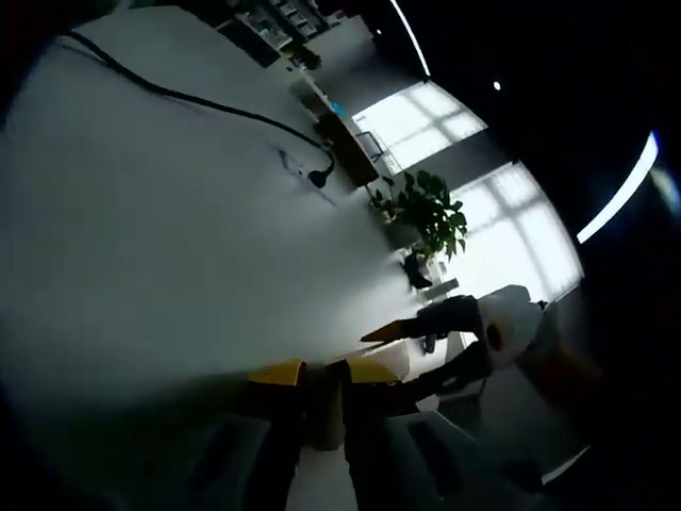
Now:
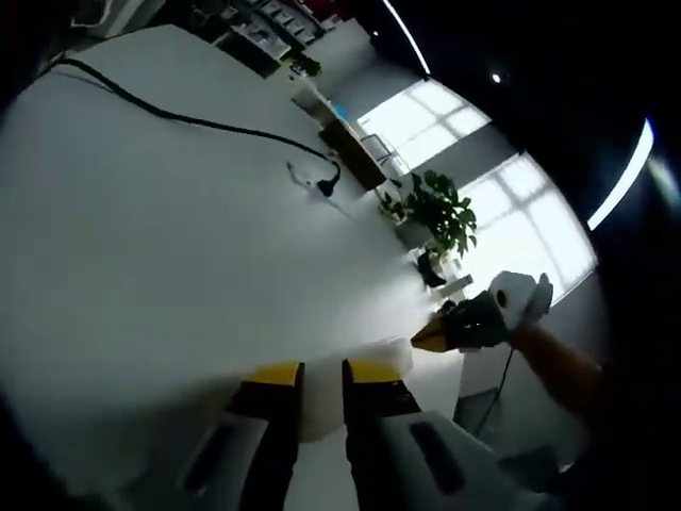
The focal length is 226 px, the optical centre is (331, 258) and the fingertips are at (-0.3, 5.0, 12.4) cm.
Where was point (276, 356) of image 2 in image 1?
[270, 354]
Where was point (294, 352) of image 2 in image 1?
[287, 351]
